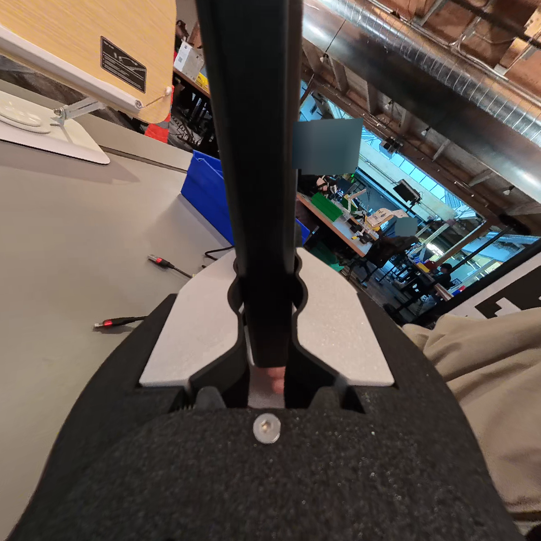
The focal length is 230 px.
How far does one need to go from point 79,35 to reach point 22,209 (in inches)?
9.84

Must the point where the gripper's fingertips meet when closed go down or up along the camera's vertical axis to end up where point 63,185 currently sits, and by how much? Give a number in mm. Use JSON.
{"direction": "up", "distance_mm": 111}

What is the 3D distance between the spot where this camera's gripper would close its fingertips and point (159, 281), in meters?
0.22

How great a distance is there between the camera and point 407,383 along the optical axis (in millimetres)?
61

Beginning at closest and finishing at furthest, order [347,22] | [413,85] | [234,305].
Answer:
[234,305]
[413,85]
[347,22]

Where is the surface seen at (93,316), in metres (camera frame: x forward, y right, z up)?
(0.223, -0.174, -0.046)

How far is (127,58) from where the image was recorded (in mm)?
358

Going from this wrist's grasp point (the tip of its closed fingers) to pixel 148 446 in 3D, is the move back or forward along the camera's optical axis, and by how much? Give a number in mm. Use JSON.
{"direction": "back", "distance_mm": 97}

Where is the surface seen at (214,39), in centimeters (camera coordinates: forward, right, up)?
(5.4, -1.3, 5.5)

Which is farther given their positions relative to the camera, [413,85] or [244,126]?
[413,85]

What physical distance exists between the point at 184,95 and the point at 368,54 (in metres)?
3.25

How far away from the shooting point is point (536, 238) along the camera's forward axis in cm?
478.3

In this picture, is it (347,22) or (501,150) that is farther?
(347,22)

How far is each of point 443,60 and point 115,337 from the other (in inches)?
169.72

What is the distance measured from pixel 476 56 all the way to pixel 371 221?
2.68 metres

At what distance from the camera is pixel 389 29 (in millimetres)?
2969

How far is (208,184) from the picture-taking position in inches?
19.47

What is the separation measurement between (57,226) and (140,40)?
33.6 cm

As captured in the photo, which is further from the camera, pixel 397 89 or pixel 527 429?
pixel 397 89

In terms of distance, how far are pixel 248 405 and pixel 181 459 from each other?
24.1cm

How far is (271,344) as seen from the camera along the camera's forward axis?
4.60 inches

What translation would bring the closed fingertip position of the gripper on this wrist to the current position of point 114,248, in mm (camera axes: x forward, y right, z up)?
(156, -204, 18)

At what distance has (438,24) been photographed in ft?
9.86

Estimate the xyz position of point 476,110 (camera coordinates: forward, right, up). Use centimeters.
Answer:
(305.3, 277.7, 214.7)

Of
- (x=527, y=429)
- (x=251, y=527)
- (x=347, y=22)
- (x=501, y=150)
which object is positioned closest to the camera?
(x=251, y=527)

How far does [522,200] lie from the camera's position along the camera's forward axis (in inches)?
185.32

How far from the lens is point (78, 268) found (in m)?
0.25
